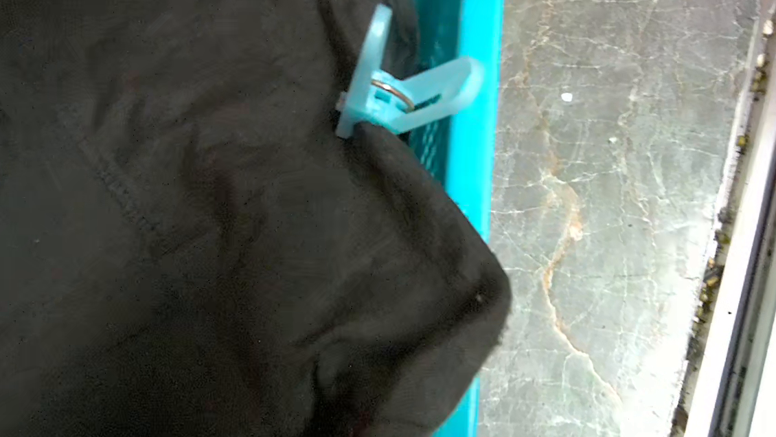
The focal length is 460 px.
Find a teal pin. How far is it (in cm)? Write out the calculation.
Location: (408, 86)
Opposite edges: (355, 68), (461, 112)
Apparent span = √((461 - 355)² + (112 - 68)²) = 115 px
Real span ≈ 3.4 cm
Distance from the camera = focal length × real span / apparent span = 460 × 3.4 / 115 = 13.6 cm
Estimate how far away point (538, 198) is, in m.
0.23
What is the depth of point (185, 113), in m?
0.15
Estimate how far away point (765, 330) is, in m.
0.20
